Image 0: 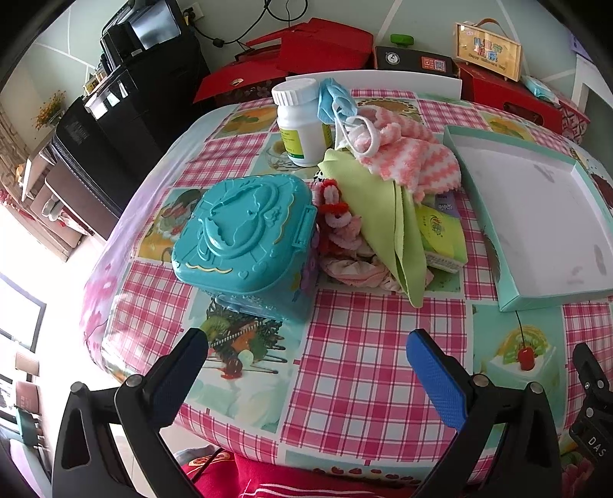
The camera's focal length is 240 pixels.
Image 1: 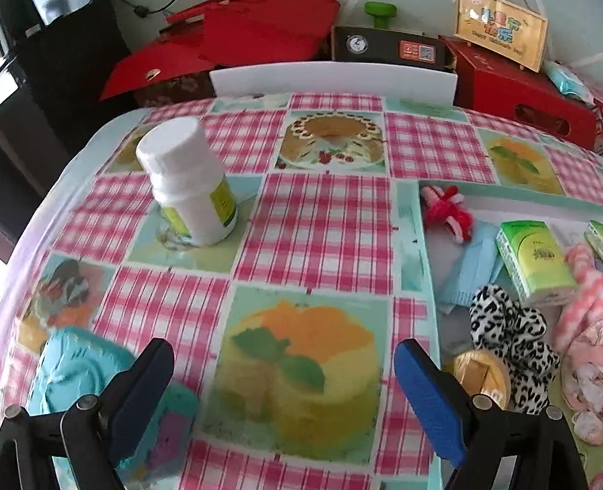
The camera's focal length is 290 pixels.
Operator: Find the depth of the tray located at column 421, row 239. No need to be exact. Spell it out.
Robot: nineteen centimetres
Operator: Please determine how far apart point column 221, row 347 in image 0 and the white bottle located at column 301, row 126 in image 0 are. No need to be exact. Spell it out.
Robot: twenty-three centimetres
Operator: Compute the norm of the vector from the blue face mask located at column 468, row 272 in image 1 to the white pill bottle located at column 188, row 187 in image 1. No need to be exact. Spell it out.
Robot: twenty centimetres
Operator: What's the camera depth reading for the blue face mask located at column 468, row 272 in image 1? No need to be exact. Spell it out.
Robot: eighteen centimetres
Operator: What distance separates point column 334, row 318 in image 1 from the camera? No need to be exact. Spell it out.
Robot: nineteen centimetres
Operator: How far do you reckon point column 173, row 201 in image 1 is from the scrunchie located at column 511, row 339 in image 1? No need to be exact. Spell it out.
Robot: twenty-five centimetres
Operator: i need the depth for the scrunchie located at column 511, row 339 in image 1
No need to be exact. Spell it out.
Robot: fourteen centimetres
